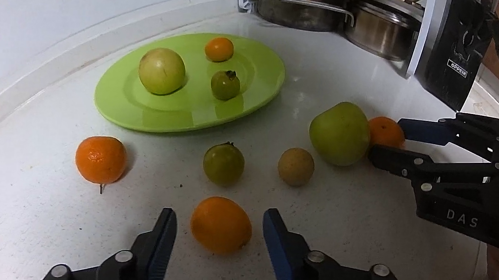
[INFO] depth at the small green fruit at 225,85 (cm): 20
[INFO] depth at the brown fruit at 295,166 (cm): 15
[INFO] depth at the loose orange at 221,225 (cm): 12
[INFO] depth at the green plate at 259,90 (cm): 21
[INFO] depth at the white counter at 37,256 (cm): 12
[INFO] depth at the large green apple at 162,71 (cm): 21
